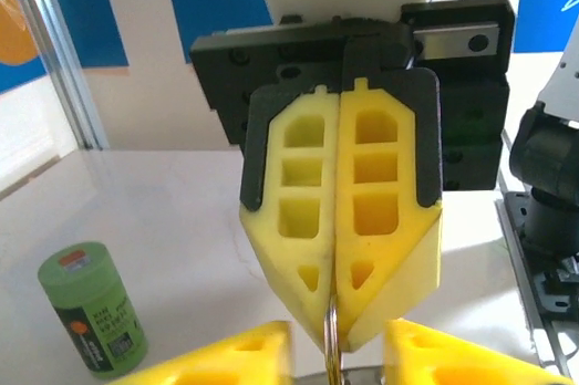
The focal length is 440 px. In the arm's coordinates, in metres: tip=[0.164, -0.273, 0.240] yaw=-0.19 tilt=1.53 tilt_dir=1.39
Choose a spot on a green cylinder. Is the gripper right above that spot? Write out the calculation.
Green cylinder: at (80, 279)
Going straight down, the gripper lands at: (337, 343)
Error right in the picture ≈ -0.198 m
Error up in the picture ≈ 0.175 m
Picture right, in the arm's axes = (cos(yaw), sin(yaw)) = (cos(-0.19), sin(-0.19)) = (0.982, -0.189)
Picture up, in the arm's axes = (-sin(yaw), cos(yaw)) = (0.189, 0.982)
Move = error right × picture right + error up × picture up = -0.198 × (0.982, -0.189) + 0.175 × (0.189, 0.982) = (-0.161, 0.209) m
New position = tip + move = (0.164, -0.273) + (-0.161, 0.209) = (0.003, -0.064) m
Distance to move = √((-0.161)² + 0.209²) = 0.264 m
Lined up (within 0.02 m)? 0.264 ≥ 0.02, so no
